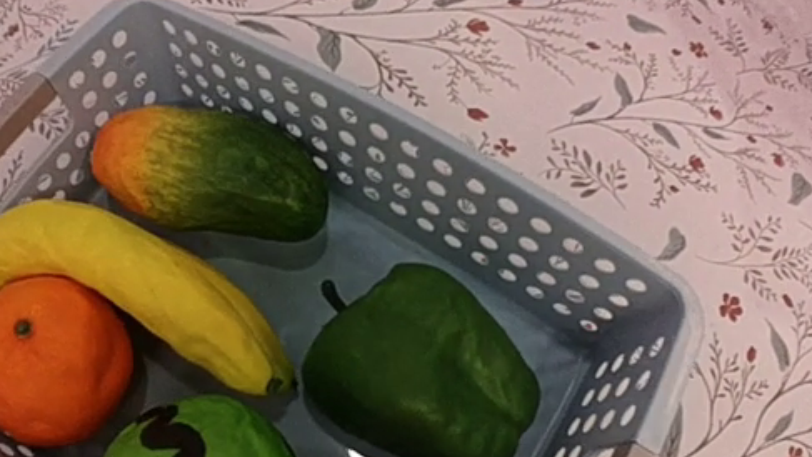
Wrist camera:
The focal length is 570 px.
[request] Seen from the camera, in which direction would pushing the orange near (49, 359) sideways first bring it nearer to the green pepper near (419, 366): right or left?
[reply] Right.
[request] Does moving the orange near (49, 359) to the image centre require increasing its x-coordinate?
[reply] Yes.
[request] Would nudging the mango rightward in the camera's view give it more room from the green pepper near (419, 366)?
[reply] No.
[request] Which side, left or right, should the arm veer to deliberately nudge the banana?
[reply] Left.
